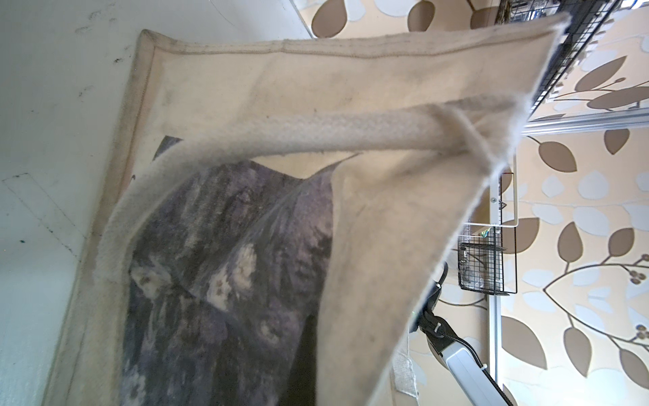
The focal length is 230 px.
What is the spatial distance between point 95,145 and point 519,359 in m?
1.005

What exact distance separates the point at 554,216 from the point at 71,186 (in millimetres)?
1027

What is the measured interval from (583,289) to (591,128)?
446 millimetres

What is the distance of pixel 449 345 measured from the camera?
513 millimetres

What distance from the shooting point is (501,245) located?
27.49 inches

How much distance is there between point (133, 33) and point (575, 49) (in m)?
0.519

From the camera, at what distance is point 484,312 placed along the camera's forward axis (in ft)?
2.334

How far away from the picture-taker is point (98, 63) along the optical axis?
18.4 cm

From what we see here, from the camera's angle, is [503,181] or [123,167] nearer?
[123,167]

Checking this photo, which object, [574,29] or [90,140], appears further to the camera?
[574,29]

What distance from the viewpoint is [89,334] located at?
0.173 meters

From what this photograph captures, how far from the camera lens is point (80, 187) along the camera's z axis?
17.6cm

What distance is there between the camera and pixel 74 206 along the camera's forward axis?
0.174m

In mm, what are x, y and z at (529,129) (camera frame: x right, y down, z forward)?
(673, -225, 738)

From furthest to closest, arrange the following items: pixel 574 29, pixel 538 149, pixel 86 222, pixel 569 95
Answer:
pixel 538 149 → pixel 569 95 → pixel 574 29 → pixel 86 222

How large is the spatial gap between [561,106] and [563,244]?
1.223ft

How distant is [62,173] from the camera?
0.550ft

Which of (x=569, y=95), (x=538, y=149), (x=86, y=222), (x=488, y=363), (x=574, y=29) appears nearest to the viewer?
(x=86, y=222)

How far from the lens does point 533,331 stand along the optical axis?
2.142ft

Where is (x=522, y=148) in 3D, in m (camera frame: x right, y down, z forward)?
(0.657, -0.169, 0.749)

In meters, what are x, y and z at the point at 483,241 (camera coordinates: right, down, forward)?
(0.491, 0.111, 0.698)

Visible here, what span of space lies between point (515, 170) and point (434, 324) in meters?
0.557

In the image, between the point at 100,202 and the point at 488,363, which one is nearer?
the point at 100,202
